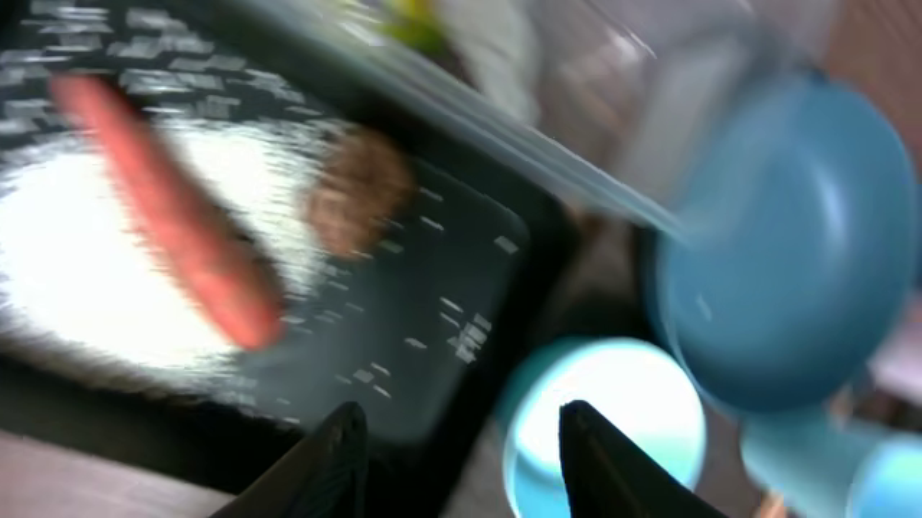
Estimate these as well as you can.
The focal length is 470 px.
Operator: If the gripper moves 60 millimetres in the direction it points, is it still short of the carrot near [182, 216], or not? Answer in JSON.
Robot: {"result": true}
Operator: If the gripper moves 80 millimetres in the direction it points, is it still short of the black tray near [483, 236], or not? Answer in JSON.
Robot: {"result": true}
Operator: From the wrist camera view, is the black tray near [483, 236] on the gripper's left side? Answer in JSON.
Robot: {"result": false}
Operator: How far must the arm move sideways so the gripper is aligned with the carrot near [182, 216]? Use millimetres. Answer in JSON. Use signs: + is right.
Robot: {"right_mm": -124}
